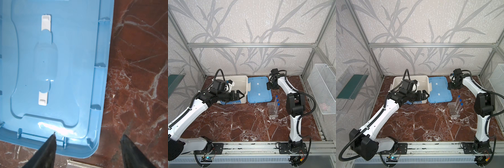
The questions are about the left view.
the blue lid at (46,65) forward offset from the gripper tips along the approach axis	12.5 cm
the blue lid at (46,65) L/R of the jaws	left
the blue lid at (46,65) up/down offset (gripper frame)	up by 3.4 cm
